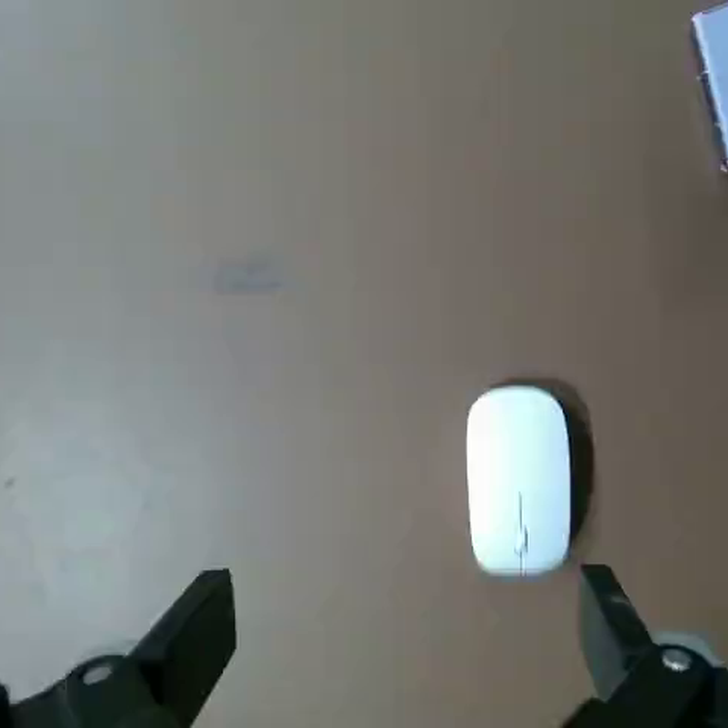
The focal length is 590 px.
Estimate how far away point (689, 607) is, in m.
0.360
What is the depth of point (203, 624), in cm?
12.2
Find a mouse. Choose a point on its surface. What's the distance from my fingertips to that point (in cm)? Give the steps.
Where the fingertips would meet: at (411, 572), depth ≈ 15.6 cm
Mouse: at (520, 480), depth ≈ 33.1 cm
Forward = object depth − fingertip depth = 33.1 − 15.6 = 17.5 cm
Right of the fingertips ≈ 5.2 cm
Down from the fingertips ≈ 0.9 cm
Distance = √(forward² + right² + down²) = √(17.5² + 5.2² + 0.9²) = 18.3 cm
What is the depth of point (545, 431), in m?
0.329
